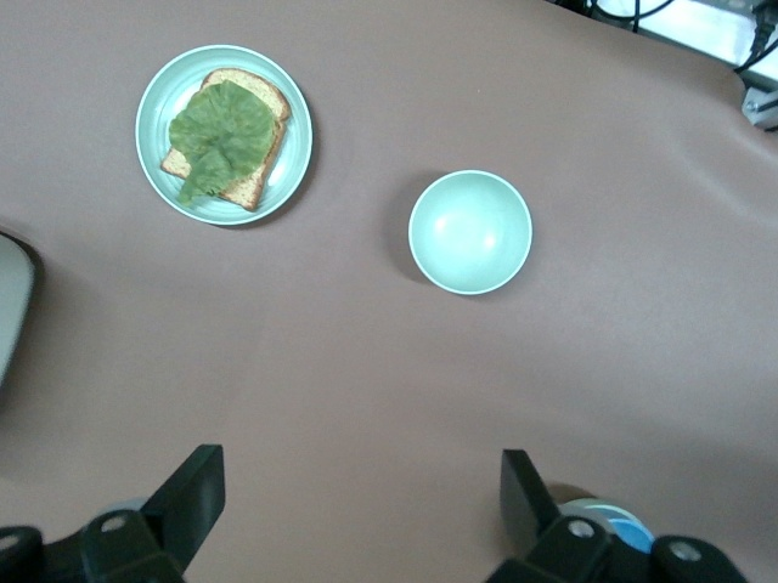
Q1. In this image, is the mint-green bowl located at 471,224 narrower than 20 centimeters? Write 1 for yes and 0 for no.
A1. 1

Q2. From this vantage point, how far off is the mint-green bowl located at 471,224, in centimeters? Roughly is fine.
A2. Around 56 centimeters.

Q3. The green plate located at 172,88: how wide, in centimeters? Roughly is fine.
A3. Around 20 centimeters.

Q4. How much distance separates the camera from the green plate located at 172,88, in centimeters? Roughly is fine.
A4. Around 53 centimeters.

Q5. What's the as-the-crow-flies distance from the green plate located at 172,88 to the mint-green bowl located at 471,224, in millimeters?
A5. Around 378 millimeters.

